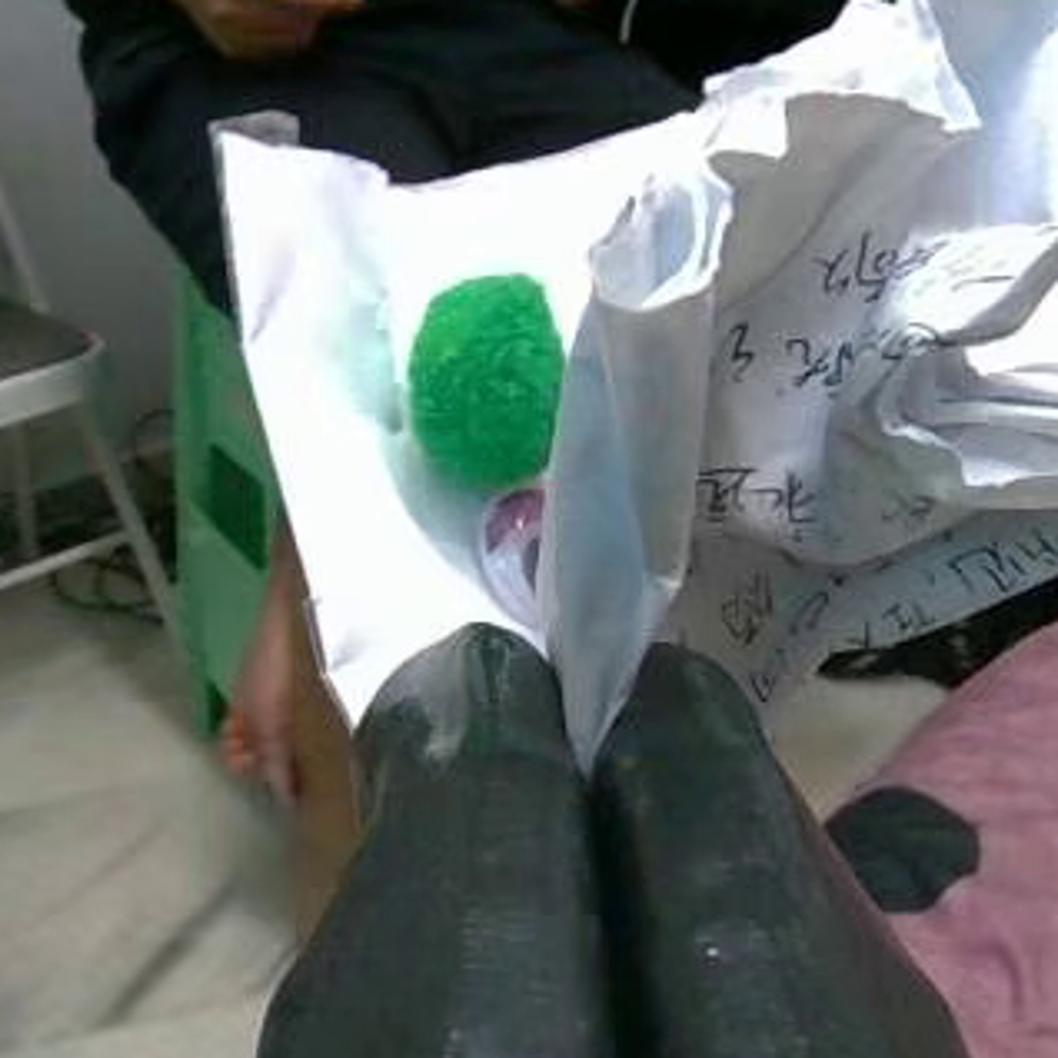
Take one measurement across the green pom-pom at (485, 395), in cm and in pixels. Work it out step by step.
Physical size ~ 1.9 cm
Endpoints: (485, 277), (485, 494)
Apparent size = 494 - 277 = 217 px
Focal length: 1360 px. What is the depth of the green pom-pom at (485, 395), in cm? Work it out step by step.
Distance = focal length * physical size / apparent size = 1360 * 1.9 / 217 = 11.9 cm
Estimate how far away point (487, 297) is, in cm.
12.0
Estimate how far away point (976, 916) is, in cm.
55.0
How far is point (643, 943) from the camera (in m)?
0.07
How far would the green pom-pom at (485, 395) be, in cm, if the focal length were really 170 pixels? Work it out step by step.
Distance = focal length * physical size / apparent size = 170 * 1.9 / 217 = 1.5 cm
